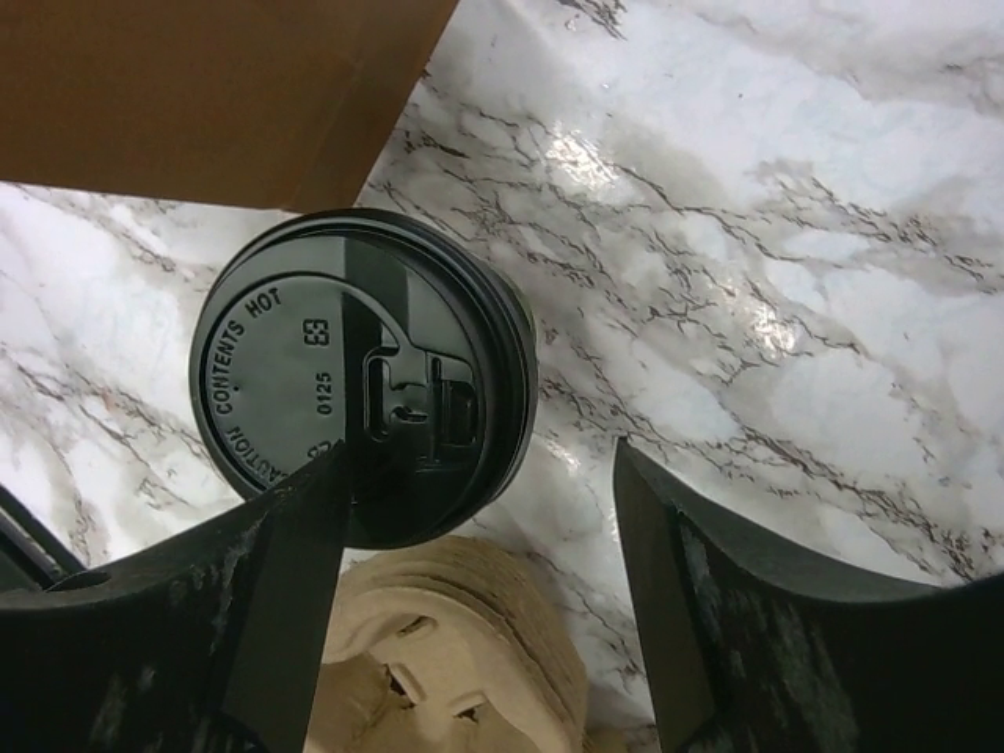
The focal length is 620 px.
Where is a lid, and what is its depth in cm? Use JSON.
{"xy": [353, 328], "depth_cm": 14.5}
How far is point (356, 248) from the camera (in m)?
0.141
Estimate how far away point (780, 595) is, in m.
0.061
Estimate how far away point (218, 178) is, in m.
0.174
